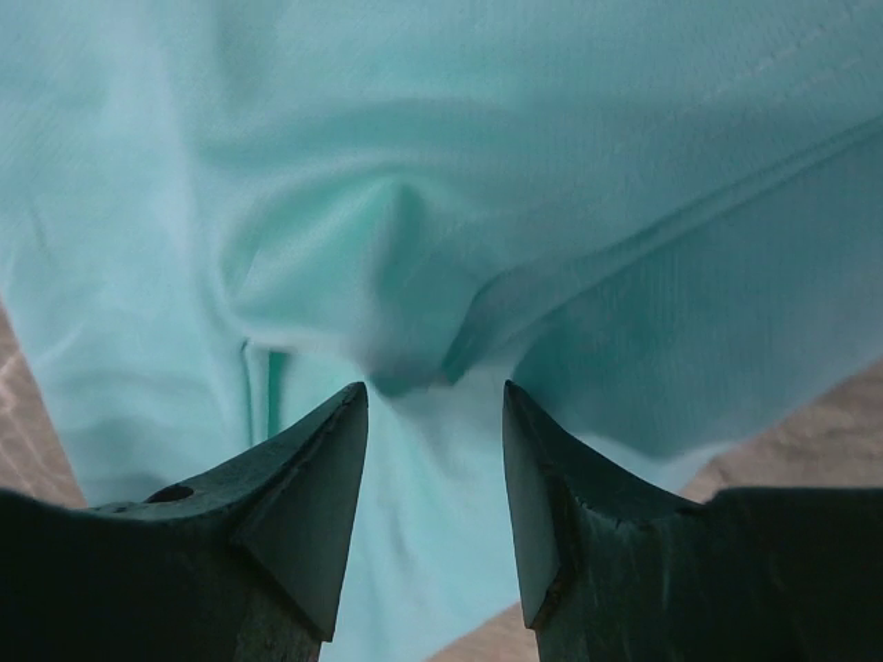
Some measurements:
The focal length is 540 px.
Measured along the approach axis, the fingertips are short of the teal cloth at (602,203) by 1.1 centimeters.
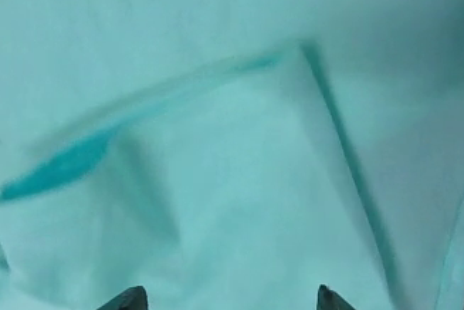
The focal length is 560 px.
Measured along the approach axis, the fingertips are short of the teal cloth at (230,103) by 10.6 centimeters.
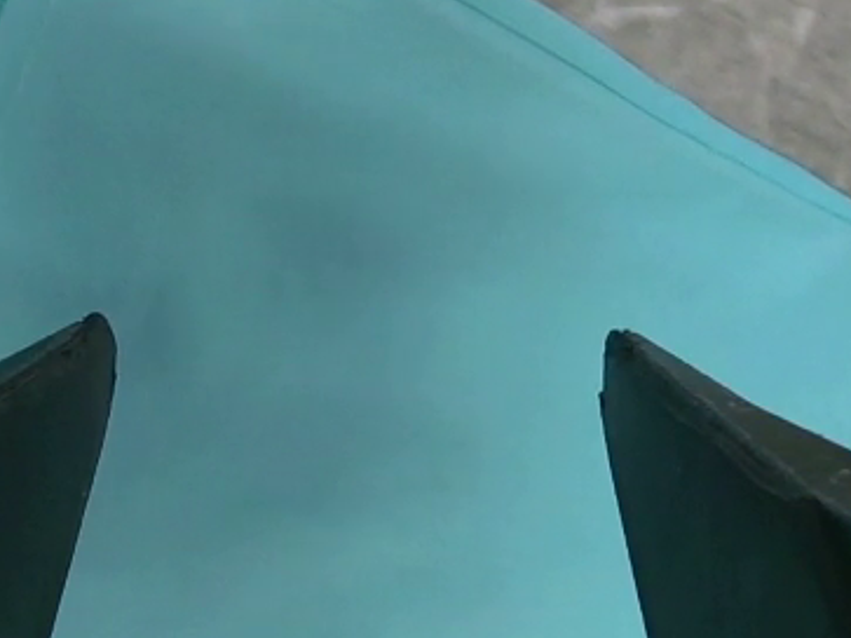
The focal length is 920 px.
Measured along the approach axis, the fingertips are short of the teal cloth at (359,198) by 7.0 centimeters.
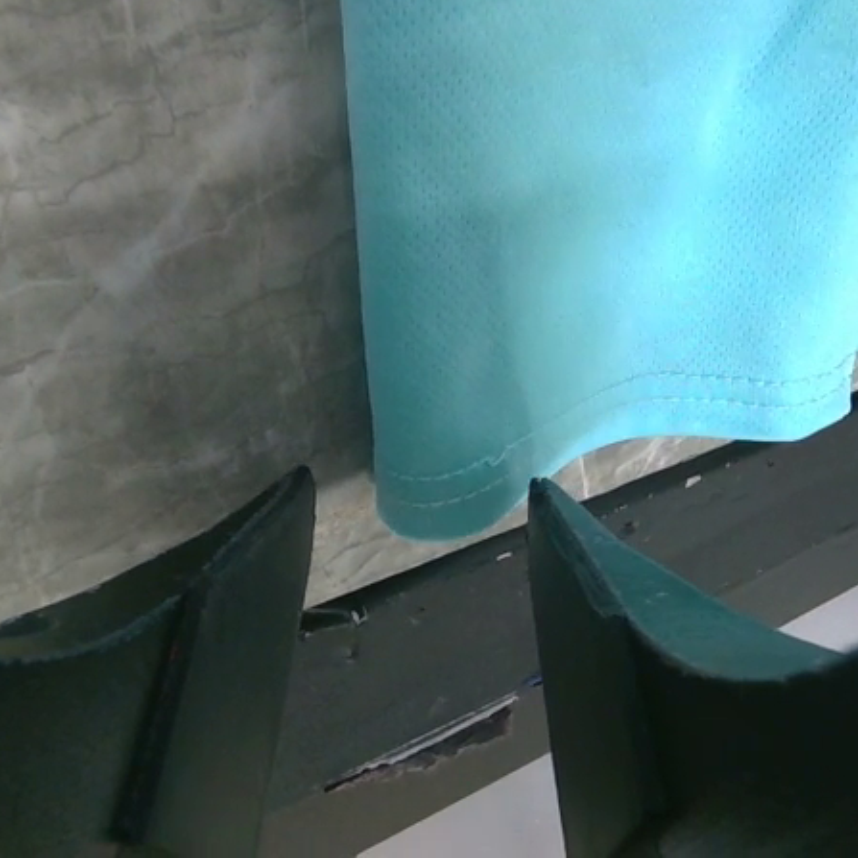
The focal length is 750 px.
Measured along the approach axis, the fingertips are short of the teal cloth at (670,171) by 4.1 centimeters.
